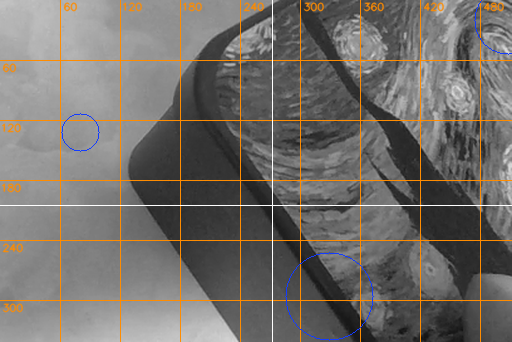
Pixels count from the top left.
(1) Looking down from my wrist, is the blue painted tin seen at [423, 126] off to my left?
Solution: no
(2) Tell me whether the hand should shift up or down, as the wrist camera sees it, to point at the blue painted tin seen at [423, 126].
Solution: up
